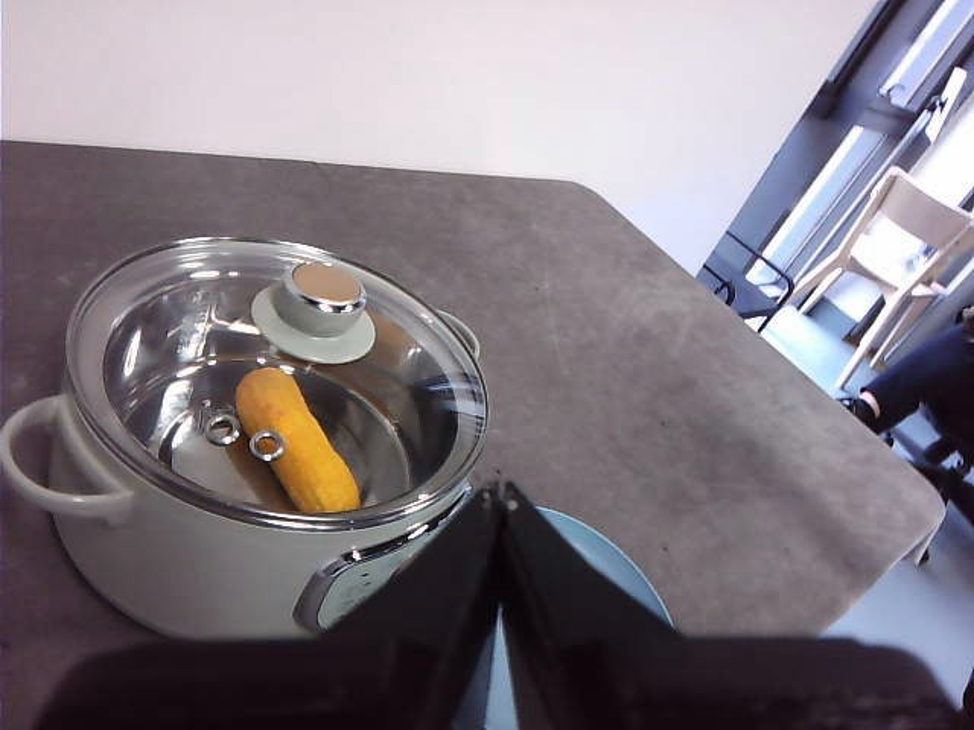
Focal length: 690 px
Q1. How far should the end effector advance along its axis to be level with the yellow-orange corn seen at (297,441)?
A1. 0.272 meters.

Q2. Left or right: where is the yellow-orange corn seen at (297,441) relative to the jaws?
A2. Left.

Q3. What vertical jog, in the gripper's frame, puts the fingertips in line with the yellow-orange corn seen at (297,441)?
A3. Down 0.123 meters.

